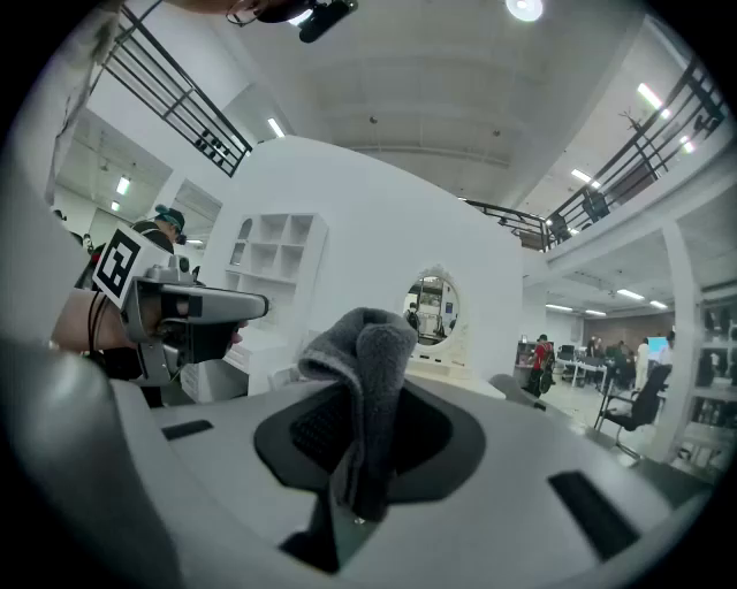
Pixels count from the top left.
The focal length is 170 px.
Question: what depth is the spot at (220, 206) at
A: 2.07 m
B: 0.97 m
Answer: A

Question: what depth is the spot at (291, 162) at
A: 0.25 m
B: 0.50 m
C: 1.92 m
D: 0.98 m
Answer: C

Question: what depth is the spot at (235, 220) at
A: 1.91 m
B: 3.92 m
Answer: A

